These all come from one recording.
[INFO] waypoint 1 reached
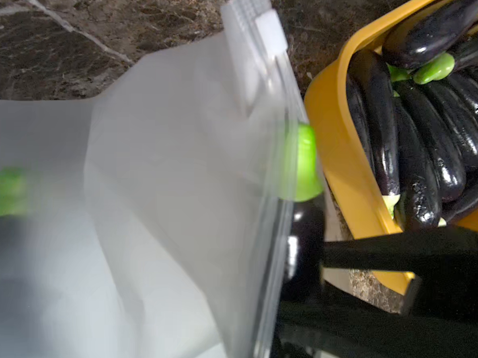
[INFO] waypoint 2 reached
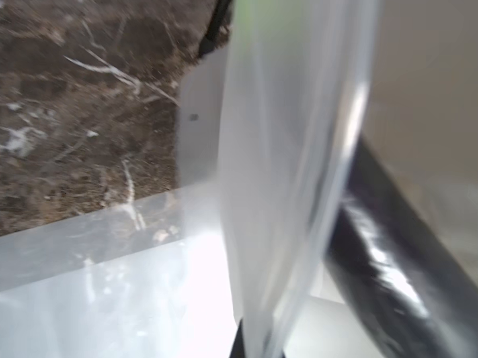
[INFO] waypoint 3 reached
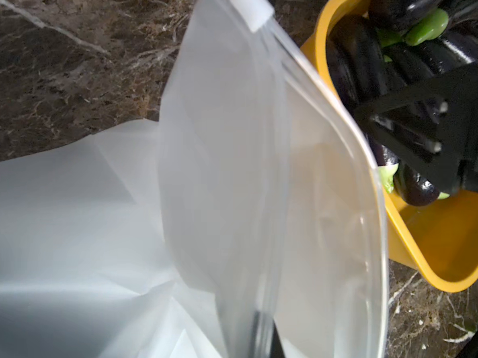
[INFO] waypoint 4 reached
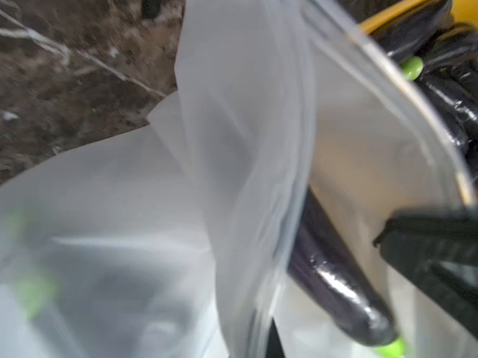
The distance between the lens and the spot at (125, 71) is 0.267 m.
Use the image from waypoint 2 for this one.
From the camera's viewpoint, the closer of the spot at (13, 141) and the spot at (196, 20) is the spot at (13, 141).
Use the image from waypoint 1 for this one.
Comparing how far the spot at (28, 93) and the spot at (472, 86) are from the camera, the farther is the spot at (472, 86).
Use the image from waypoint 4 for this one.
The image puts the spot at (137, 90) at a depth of 0.268 m.
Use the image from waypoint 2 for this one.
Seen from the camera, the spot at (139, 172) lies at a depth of 0.289 m.
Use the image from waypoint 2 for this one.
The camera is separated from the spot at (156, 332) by 0.261 m.
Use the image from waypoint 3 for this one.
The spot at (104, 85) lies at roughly 0.203 m from the camera.
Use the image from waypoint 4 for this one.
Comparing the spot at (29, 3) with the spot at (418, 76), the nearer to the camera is the spot at (29, 3).
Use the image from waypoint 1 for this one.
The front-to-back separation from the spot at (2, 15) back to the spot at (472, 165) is 0.111 m.
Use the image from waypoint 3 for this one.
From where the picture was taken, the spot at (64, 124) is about 0.195 m away.
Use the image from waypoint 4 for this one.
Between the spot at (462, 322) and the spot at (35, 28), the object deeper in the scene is the spot at (35, 28).
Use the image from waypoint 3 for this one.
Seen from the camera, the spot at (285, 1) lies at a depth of 0.252 m.
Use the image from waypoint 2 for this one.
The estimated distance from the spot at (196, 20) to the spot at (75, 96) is 0.166 m.
